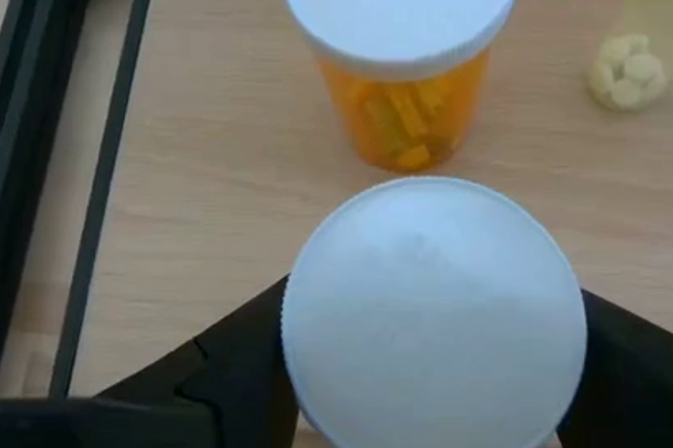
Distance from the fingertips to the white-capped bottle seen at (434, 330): 36 mm.
